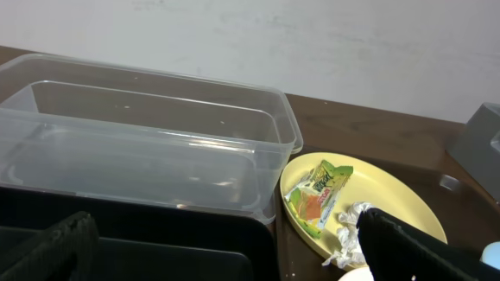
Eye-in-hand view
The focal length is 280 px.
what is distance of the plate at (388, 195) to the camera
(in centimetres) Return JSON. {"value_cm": 36.1}
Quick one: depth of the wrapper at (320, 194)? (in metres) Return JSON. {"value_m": 0.338}
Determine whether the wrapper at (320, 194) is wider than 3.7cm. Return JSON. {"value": true}
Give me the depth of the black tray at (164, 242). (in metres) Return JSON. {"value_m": 0.263}
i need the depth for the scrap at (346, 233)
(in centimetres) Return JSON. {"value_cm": 29.1}
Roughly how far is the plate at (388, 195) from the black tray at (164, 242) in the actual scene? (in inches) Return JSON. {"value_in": 11.3}
